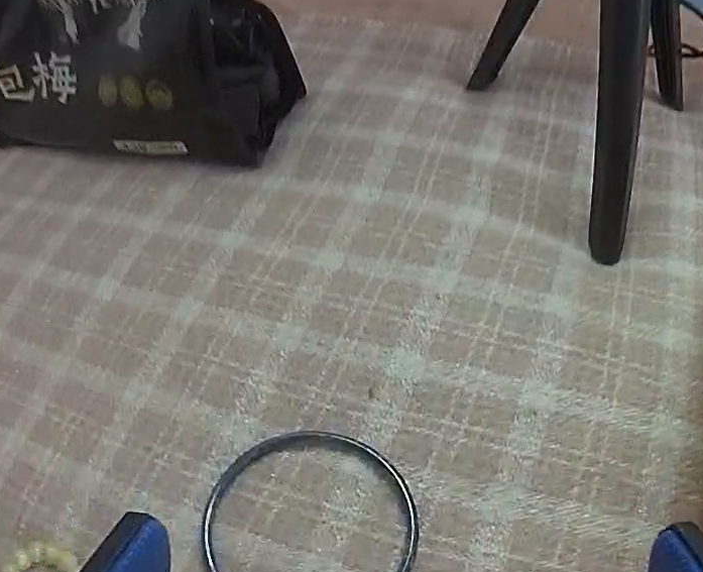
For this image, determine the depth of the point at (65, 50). 293 millimeters
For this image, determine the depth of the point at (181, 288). 260 millimeters
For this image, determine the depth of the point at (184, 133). 294 millimeters
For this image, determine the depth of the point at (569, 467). 188 millimeters
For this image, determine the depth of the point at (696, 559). 85 millimeters
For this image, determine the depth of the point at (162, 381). 232 millimeters
